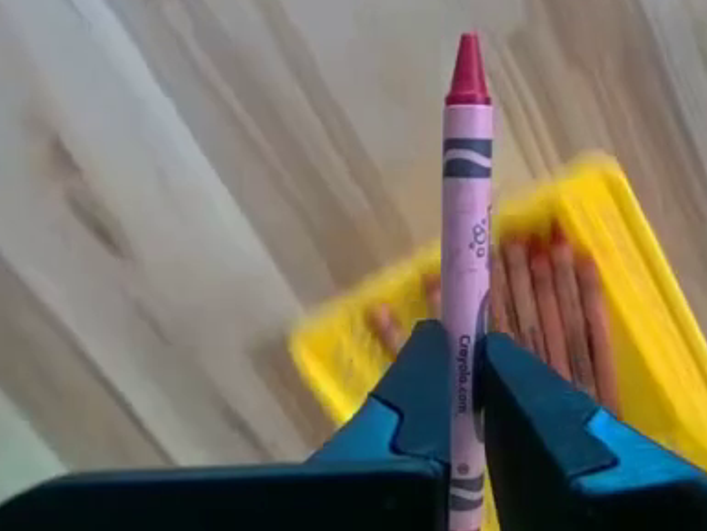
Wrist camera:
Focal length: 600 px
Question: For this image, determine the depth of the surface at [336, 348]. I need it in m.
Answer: 0.203

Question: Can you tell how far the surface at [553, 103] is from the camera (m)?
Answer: 0.212

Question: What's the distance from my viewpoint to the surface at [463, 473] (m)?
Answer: 0.094

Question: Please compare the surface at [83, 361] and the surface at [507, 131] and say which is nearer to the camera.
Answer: surface at [507, 131]

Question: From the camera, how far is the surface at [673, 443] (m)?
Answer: 0.238

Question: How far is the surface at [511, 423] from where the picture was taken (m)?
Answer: 0.077

